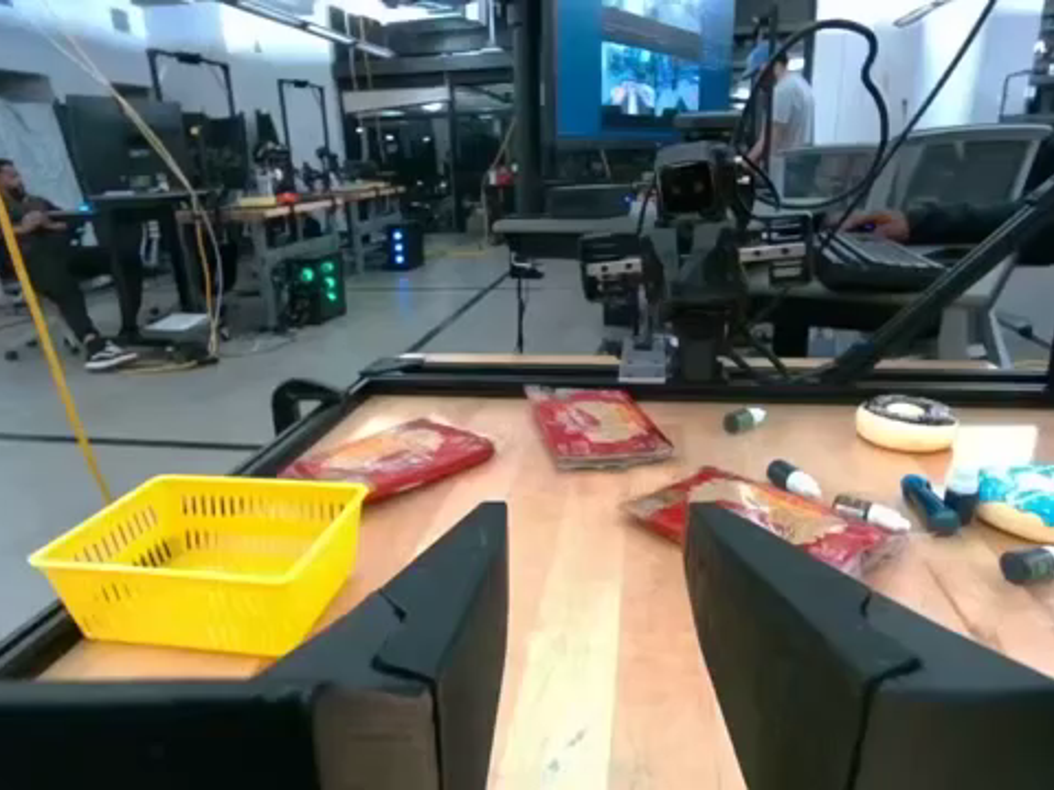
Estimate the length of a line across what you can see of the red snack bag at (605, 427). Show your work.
Actual size ≈ 10.3 cm
Endpoints: (541, 427), (655, 427)
Apparent size = 655 − 541 = 114 px
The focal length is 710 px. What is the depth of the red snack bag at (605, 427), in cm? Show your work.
Depth = focal length × actual size ÷ apparent size = 710 × 10.3 ÷ 114 = 64.1 cm
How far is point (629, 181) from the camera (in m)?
1.245
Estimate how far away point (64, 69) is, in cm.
451.6
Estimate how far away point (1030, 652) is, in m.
0.359
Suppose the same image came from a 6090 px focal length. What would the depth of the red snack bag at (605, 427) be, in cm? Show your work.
Depth = focal length × actual size ÷ apparent size = 6090 × 10.3 ÷ 114 = 550.2 cm
